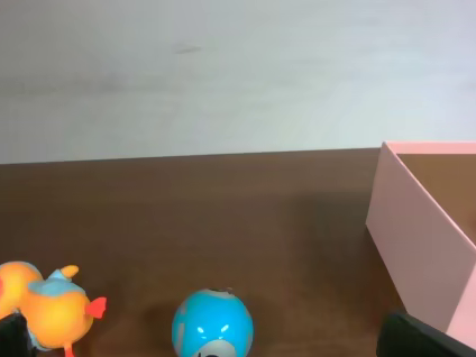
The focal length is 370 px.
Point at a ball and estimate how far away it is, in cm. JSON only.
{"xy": [211, 320], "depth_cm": 24.4}
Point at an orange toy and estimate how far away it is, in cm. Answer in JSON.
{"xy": [52, 302], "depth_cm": 27.3}
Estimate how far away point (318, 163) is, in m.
0.577
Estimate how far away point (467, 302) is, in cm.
23.6
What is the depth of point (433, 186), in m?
0.398
